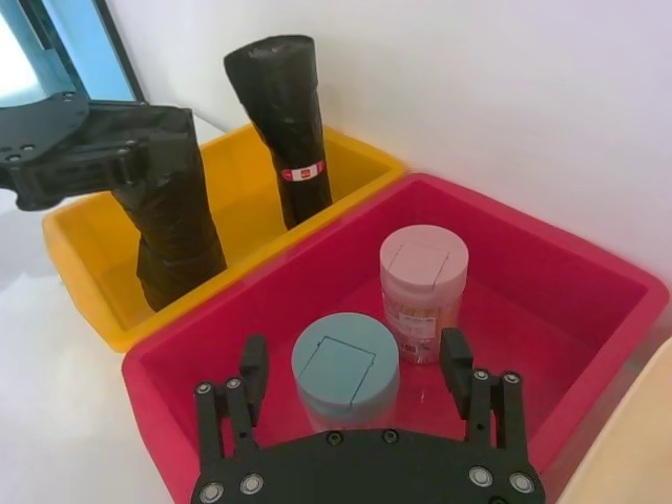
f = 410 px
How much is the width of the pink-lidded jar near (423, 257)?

4.3 centimeters

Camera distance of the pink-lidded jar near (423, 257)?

23.2 centimeters

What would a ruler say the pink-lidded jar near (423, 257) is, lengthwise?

9.0 centimeters

